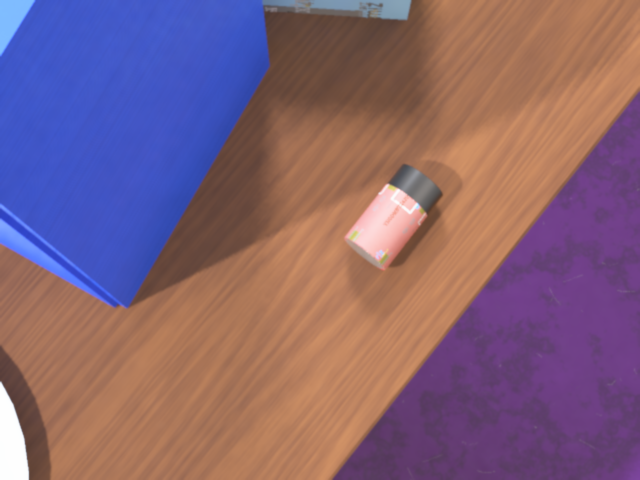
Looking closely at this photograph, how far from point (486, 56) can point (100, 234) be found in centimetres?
32.5

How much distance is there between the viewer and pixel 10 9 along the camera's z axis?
452 millimetres

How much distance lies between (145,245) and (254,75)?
133 millimetres

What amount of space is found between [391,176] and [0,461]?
0.306 meters

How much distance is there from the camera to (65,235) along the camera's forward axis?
647 mm

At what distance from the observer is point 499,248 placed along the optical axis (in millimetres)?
896

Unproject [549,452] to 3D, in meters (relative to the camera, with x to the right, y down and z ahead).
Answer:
(0.299, 0.277, 1.808)

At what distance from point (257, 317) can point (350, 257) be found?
0.071m

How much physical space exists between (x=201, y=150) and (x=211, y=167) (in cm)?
5.8

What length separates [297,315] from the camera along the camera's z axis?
88.9 centimetres

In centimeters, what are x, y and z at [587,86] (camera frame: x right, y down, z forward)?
(17.6, -10.1, 91.4)

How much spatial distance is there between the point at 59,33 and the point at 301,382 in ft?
1.414

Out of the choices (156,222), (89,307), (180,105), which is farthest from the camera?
(89,307)

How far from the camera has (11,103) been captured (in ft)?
1.584

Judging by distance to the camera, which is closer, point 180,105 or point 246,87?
point 180,105

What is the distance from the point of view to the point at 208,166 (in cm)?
89.7

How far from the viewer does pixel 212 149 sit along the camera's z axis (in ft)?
2.885

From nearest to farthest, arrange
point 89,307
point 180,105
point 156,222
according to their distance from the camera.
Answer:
point 180,105
point 156,222
point 89,307

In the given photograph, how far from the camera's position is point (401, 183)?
34.31 inches

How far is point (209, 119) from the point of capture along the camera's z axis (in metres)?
0.821

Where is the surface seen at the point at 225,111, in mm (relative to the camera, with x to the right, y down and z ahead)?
(-58, -79, 854)

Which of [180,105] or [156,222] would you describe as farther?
[156,222]
